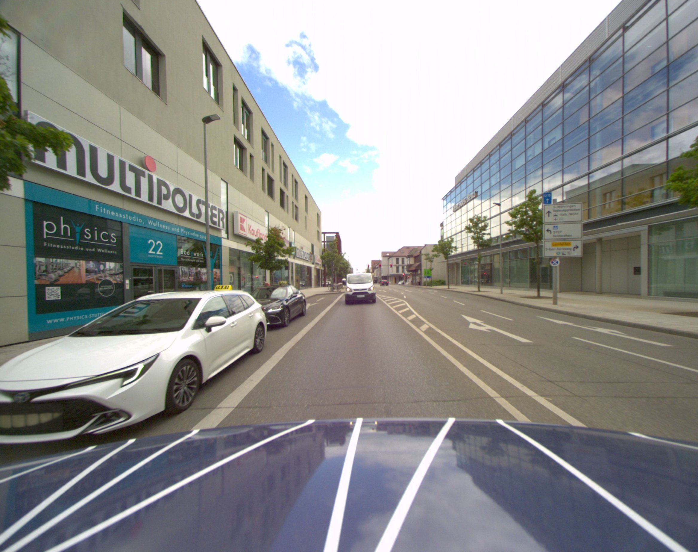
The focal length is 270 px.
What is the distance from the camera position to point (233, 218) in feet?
61.1

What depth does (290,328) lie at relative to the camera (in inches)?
394

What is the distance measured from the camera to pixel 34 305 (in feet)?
24.7

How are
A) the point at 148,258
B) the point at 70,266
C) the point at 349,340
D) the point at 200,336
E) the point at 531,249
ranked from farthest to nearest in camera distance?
the point at 531,249
the point at 148,258
the point at 70,266
the point at 349,340
the point at 200,336

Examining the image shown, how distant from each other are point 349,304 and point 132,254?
10.9 metres

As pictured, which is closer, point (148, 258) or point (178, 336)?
point (178, 336)

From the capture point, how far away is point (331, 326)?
32.3ft

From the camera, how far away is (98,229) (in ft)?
30.7

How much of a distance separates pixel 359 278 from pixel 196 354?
17838mm

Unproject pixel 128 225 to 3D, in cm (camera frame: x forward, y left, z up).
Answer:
(1042, 808, 182)

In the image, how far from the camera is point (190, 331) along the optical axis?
4.70 m

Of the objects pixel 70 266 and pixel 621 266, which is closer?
pixel 70 266

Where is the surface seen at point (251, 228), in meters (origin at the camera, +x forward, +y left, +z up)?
(20.70, 7.20, 3.50)

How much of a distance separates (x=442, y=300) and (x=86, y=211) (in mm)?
19214

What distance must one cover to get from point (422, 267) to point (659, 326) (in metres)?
51.0

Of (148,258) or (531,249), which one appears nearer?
(148,258)

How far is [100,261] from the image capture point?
9.43m

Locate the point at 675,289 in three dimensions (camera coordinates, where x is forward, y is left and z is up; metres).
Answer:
(13.76, -17.45, -0.74)

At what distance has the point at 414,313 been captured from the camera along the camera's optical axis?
12.4m

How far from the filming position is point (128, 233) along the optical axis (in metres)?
10.5

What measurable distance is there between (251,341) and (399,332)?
4.50 m

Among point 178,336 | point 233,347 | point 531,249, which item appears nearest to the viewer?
point 178,336

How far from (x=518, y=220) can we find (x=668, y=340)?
14618 mm
